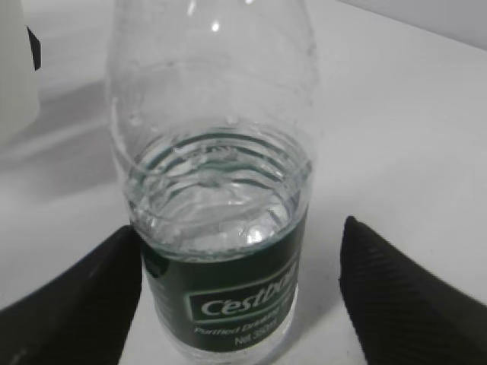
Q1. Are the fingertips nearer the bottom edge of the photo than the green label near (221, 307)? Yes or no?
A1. no

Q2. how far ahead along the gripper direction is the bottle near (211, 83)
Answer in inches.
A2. 9.6in

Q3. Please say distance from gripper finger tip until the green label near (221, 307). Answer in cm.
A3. 2.0cm

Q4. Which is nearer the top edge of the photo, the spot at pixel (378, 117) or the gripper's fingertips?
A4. the spot at pixel (378, 117)

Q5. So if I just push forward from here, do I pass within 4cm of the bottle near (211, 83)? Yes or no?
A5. yes

